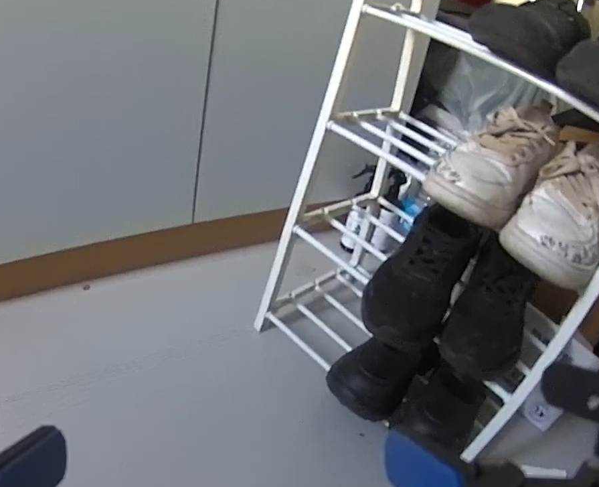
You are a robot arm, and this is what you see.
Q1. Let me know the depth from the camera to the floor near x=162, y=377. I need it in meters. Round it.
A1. about 0.72 m

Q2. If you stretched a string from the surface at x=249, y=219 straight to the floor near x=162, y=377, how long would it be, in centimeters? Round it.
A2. about 39 cm

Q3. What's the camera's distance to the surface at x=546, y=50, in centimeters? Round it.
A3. about 44 cm

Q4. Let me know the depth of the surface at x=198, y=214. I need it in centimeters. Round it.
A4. about 91 cm

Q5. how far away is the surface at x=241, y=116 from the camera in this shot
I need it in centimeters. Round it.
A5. about 84 cm

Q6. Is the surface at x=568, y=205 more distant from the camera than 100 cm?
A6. no

